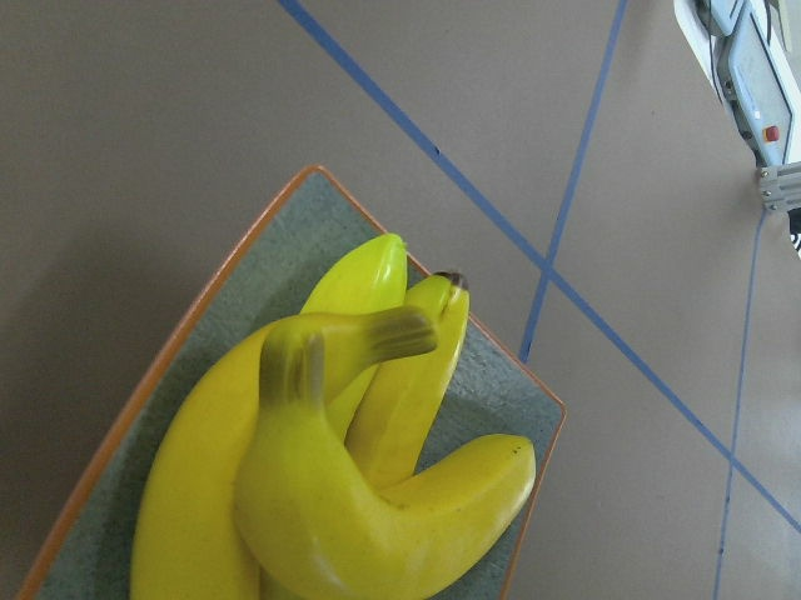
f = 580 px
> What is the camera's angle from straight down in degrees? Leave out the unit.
42
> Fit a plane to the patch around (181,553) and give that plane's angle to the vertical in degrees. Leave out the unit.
41
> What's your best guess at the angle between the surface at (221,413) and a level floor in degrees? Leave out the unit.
55
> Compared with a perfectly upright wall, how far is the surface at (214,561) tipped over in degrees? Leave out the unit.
64
